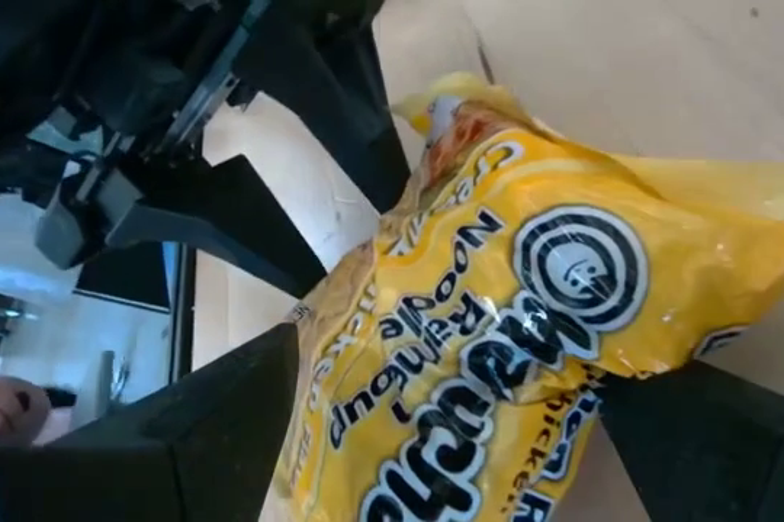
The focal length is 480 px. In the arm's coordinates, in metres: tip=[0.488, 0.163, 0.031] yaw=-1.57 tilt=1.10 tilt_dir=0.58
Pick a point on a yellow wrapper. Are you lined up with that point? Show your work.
Yellow wrapper: at (549, 348)
Spot straight below the gripper: (449, 339)
Offset right in the image ≈ 0.028 m
Offset up in the image ≈ -0.009 m
Image right, in the arm's axes = (cos(yaw), sin(yaw)) = (cos(-1.57), sin(-1.57)) = (0.001, -1.000)
Image up, in the arm's axes = (-sin(yaw), cos(yaw)) = (1.000, 0.001)
Move = offset right × image right + offset up × image up = 0.028 × (0.001, -1.000) + (-0.009) × (1.000, 0.001) = (-0.009, -0.028) m
New position = tip + move = (0.488, 0.163) + (-0.009, -0.028) = (0.479, 0.135) m
Distance to move = √((-0.009)² + (-0.028)²) = 0.029 m
Lined up (within 0.02 m)? 0.029 ≥ 0.02, so no
